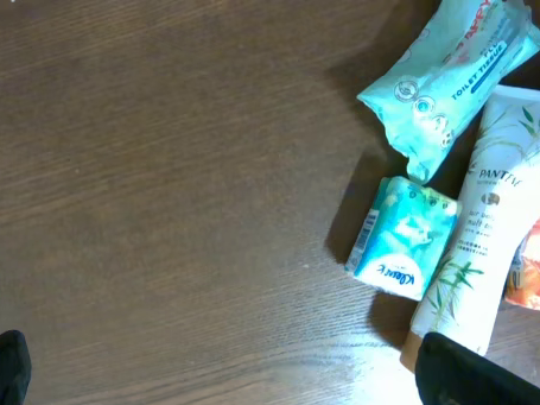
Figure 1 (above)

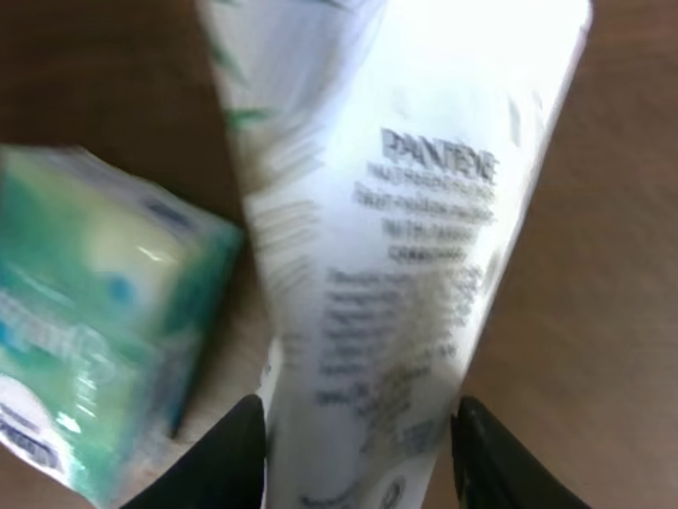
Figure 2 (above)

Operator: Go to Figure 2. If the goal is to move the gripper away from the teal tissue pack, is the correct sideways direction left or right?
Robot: right
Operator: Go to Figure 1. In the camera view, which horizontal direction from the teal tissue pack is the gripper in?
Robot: left
